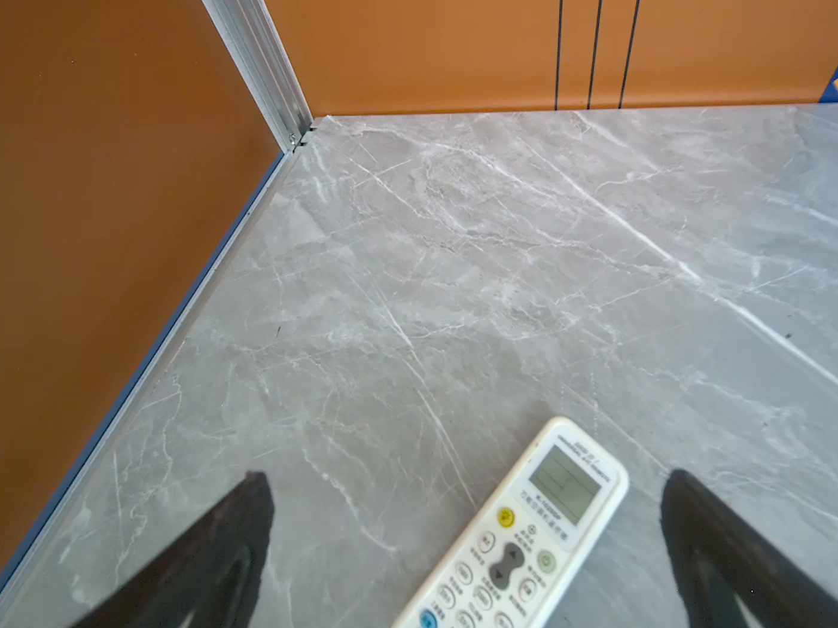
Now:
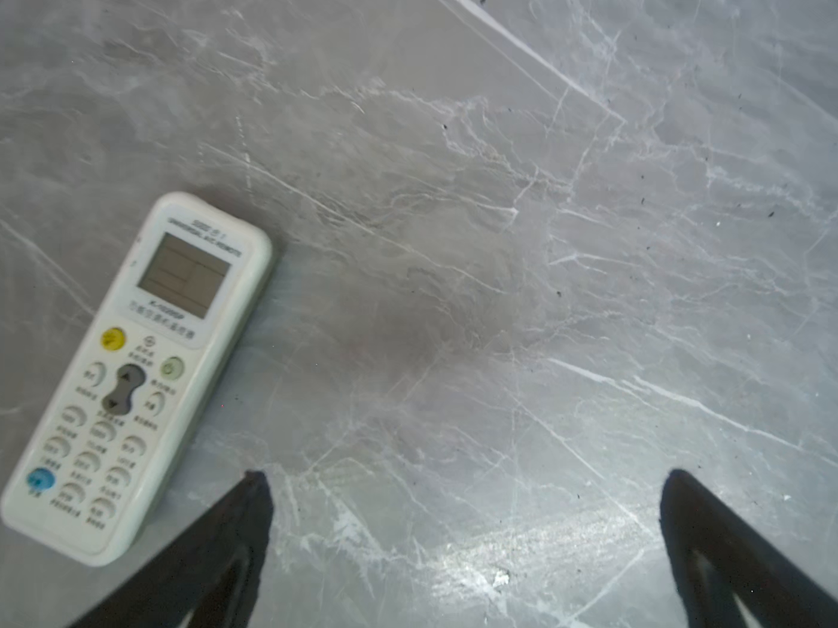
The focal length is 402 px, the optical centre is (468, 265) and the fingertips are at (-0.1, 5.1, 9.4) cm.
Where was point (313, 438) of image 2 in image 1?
out of view
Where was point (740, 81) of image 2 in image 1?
out of view
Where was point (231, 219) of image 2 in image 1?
[602, 449]
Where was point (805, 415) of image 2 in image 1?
out of view
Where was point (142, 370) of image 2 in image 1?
[522, 553]
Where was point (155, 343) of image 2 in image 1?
[535, 533]
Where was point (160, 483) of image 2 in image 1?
out of view
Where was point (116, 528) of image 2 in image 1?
out of view
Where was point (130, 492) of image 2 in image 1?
out of view
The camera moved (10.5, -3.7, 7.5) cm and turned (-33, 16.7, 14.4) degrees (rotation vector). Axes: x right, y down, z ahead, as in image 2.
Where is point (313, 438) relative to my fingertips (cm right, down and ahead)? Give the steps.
Same point in image 1: out of view, so can't triangulate
Depth by eye ≈ 17.8 cm
Right of the camera ≈ -6.8 cm
Down from the camera ≈ 7.2 cm
Offset = (right, down, depth) - fingertips = (-6.8, 7.2, 17.8) - (-0.1, 5.1, 9.4) = (-6.7, 2.1, 8.4) cm
Between the fingers? no
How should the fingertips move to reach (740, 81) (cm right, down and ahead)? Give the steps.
Same point in image 1: out of view, so can't triangulate
Depth by eye ≈ 20.4 cm
Right of the camera ≈ 13.8 cm
Down from the camera ≈ -8.7 cm
Offset = (right, down, depth) - fingertips = (13.8, -8.7, 20.4) - (-0.1, 5.1, 9.4) = (13.9, -13.8, 11.0) cm
Between the fingers? no
